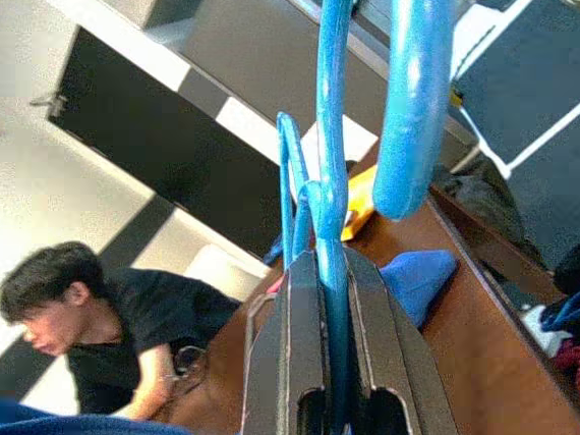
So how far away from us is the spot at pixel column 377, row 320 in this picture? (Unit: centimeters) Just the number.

7.6

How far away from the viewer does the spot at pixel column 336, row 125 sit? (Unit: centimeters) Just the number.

9.3

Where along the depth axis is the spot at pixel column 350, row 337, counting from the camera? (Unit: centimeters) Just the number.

7.8

